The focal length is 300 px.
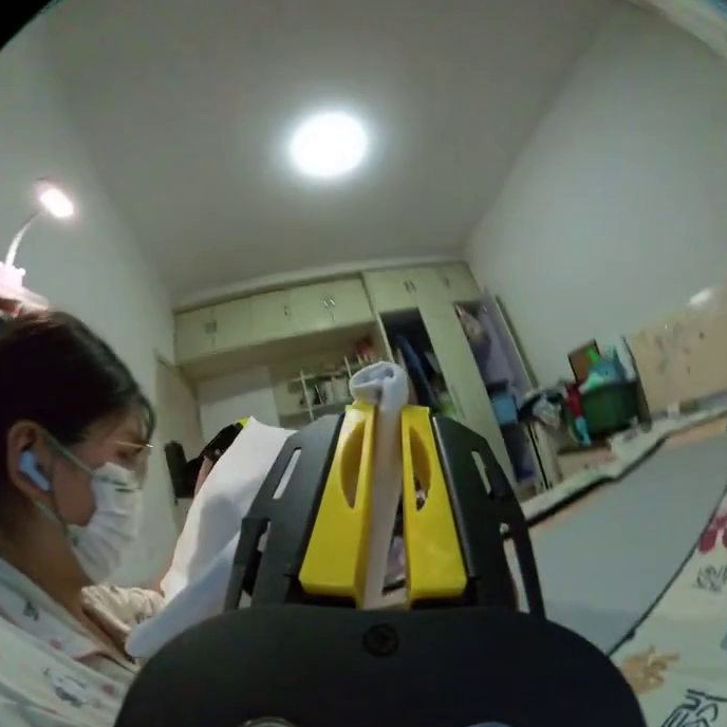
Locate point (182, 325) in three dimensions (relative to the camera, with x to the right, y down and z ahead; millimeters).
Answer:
(-3084, -727, 4642)

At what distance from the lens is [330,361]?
528.0 centimetres

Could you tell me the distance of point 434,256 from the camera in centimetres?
524.5

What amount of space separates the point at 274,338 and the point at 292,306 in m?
0.613

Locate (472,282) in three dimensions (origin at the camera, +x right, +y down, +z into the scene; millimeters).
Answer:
(1919, -1490, 5083)

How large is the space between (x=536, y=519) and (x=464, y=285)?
450.6cm

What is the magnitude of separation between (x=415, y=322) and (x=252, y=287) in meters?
2.764

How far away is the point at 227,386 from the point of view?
16.353 ft

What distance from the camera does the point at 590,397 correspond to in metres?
2.590

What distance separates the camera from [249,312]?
475.5 cm

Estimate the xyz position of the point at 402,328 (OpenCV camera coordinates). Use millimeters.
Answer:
(636, -599, 4971)

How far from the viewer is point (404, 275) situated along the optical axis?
5005 mm

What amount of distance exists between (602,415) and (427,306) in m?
3.060

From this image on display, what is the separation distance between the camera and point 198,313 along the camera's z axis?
473.8cm

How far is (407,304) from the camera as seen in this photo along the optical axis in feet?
15.584

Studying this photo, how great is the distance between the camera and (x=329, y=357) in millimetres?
5309

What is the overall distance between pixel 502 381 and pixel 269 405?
12.718ft

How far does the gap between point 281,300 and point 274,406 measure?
1.740 metres
